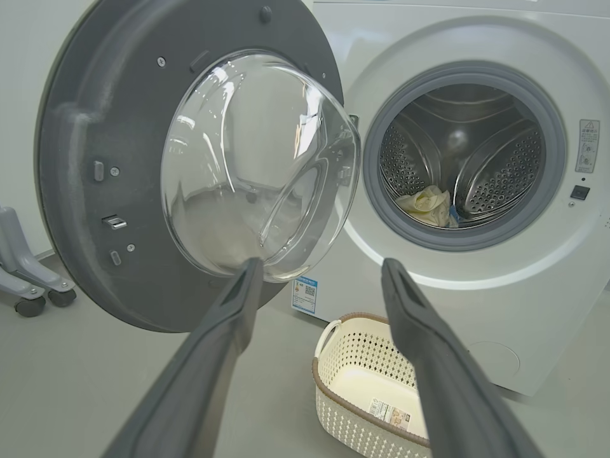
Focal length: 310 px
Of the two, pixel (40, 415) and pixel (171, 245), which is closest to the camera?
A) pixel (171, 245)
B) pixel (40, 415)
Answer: A
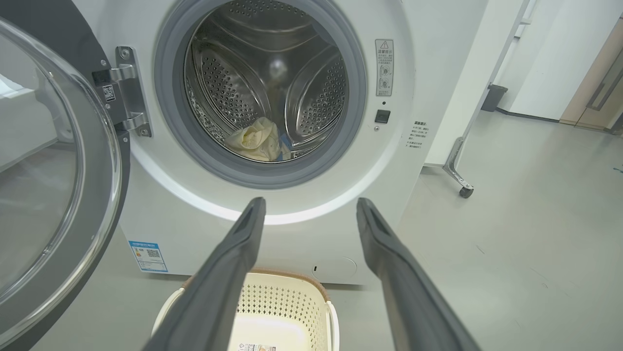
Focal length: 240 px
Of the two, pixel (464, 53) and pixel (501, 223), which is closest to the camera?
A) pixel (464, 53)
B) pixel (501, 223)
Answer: A
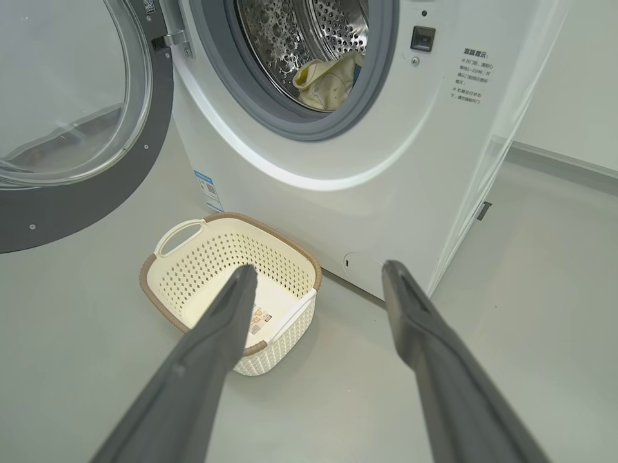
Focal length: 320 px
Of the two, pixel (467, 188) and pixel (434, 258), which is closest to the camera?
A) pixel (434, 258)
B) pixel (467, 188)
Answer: B
